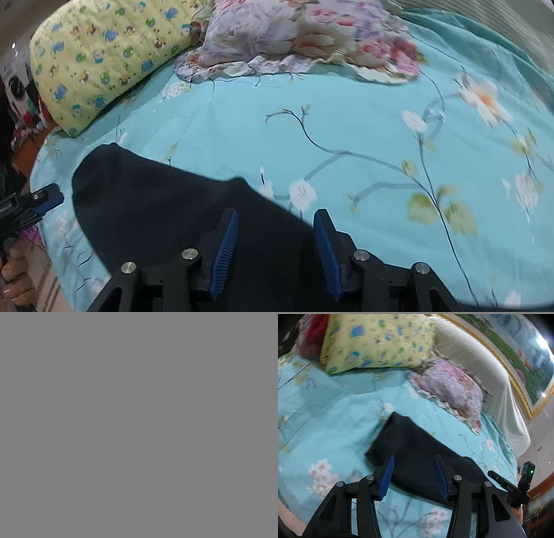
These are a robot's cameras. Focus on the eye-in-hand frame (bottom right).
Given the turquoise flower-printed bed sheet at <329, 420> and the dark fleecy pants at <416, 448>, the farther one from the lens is the dark fleecy pants.
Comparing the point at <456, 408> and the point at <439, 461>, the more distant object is the point at <456, 408>.
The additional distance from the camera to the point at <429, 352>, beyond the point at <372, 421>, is 20 centimeters.
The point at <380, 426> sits 22 centimeters from the camera.
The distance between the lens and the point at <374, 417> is 22 centimeters.
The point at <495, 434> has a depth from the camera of 59 centimeters.
